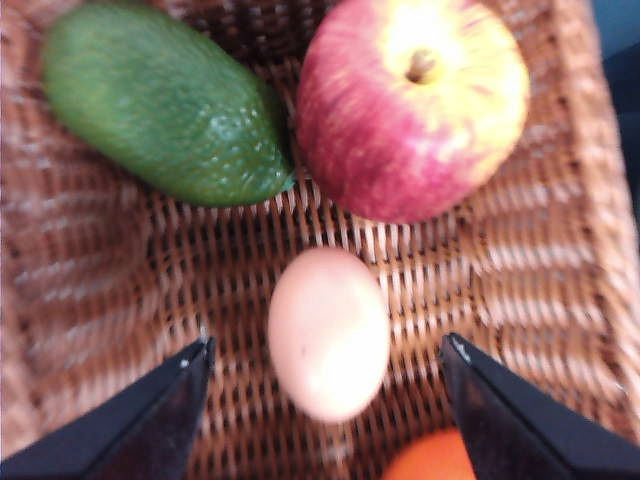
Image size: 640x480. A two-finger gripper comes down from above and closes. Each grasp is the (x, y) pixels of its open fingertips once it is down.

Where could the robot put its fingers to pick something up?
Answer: [[241, 328], [406, 320]]

